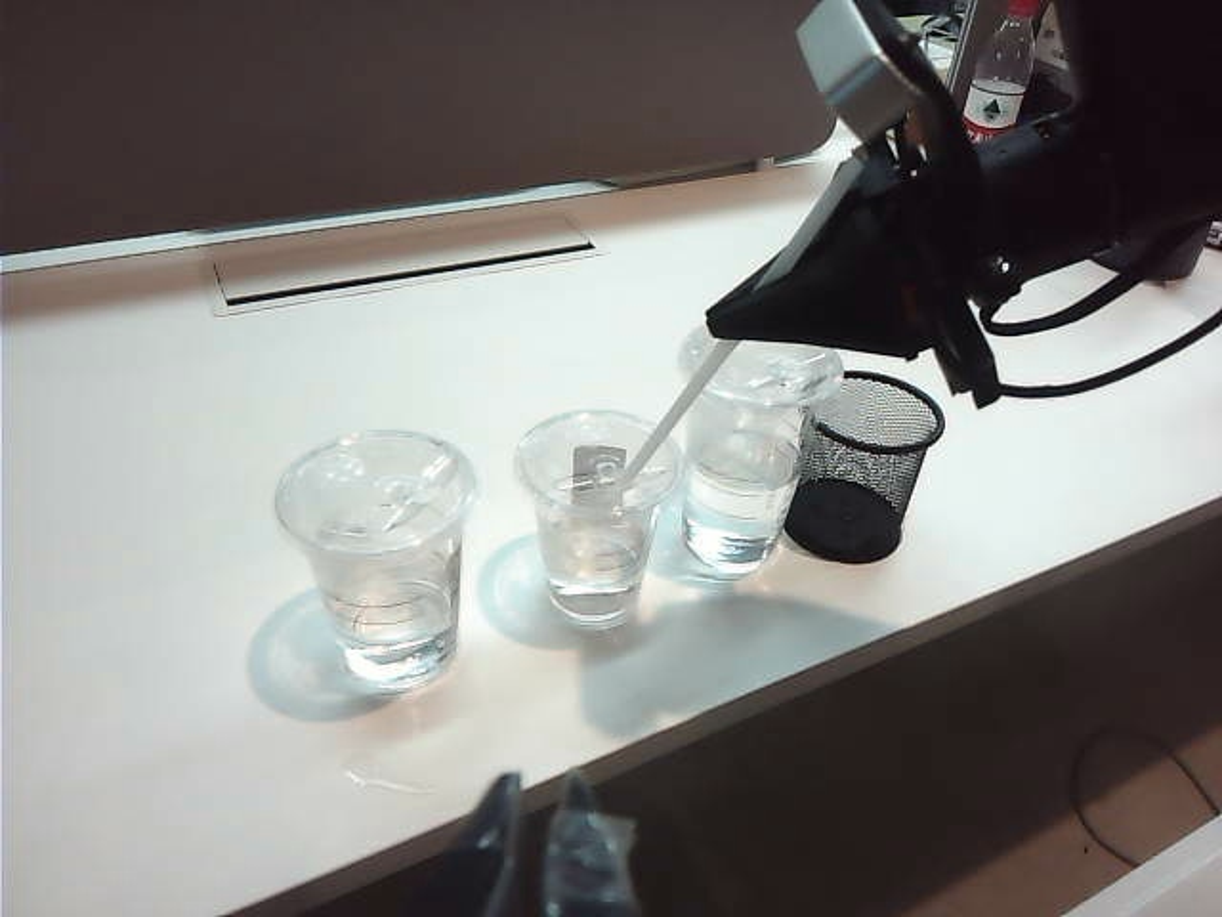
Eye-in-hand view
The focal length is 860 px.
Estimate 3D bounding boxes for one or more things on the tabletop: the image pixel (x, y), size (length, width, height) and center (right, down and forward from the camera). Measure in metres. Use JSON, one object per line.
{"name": "clear plastic cup", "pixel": [379, 518], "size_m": [0.087, 0.079, 0.127], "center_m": [-0.118, 0.064, 0.469]}
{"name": "clear plastic cup", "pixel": [594, 532], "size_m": [0.089, 0.072, 0.111], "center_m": [-0.008, 0.042, 0.518]}

